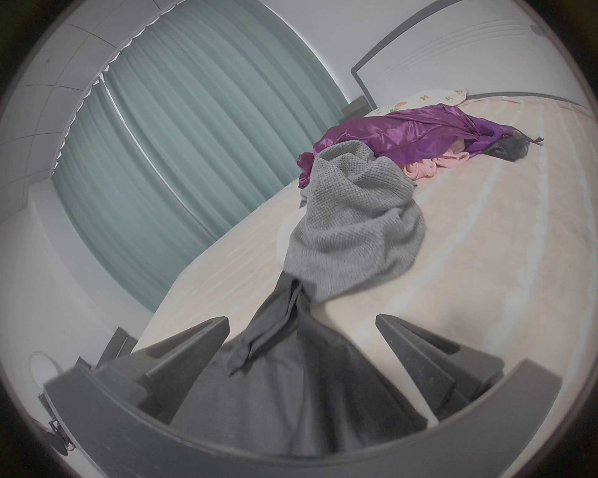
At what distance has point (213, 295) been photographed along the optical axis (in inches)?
14.15

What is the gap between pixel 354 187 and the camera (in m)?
0.143

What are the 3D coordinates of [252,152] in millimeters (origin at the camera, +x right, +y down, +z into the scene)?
(-378, -707, 1199)

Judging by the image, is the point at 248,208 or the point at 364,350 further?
the point at 248,208

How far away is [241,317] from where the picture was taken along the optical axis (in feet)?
0.749

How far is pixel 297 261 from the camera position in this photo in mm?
184

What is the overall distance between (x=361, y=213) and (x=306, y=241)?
6.7 cm

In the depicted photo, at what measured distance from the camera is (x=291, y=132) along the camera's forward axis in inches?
47.22

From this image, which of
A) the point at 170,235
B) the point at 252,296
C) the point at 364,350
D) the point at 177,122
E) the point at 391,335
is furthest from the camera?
the point at 170,235

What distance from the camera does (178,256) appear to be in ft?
4.848

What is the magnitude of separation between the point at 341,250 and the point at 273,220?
16.25 inches

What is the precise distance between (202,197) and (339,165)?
1.445 m

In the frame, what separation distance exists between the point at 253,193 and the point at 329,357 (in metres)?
1.394

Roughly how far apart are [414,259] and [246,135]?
141.4cm

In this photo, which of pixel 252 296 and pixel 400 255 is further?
pixel 252 296

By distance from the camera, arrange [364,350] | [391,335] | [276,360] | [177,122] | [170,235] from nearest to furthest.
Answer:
[391,335] → [364,350] → [276,360] → [177,122] → [170,235]

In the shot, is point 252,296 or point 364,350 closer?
point 364,350

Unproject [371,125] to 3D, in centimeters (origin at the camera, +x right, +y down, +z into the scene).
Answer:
(12.4, -19.2, 22.4)

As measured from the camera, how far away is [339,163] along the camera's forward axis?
0.160 metres

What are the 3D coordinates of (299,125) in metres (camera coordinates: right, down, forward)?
(0.007, -0.960, 1.189)

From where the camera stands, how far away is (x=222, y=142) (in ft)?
3.634

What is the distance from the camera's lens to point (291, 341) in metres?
0.139

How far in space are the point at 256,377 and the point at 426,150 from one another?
0.400 meters
